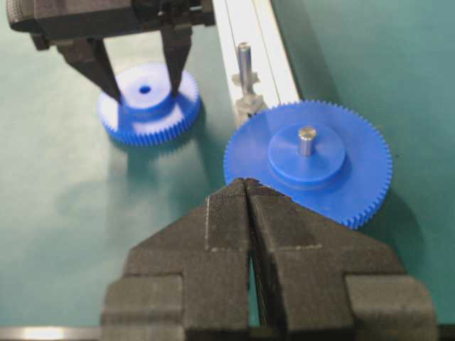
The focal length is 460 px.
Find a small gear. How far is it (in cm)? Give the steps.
Position in the image: (151, 117)
Opposite edges: (101, 120), (198, 88)
Span in pixels = sqrt((198 - 101)^2 + (120 - 88)^2) = 102 px
Physical span ≈ 9.9 cm
Depth = focal length * physical span / span in pixels = 460 * 9.9 / 102 = 44.6 cm
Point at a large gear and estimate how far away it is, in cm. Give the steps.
Position in the image: (342, 182)
Opposite edges: (239, 128), (389, 183)
Span in pixels = sqrt((389 - 239)^2 + (183 - 128)^2) = 160 px
Physical span ≈ 11.9 cm
Depth = focal length * physical span / span in pixels = 460 * 11.9 / 160 = 34.2 cm
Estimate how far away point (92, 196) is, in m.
0.410
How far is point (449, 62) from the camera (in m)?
0.461
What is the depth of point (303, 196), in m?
0.320
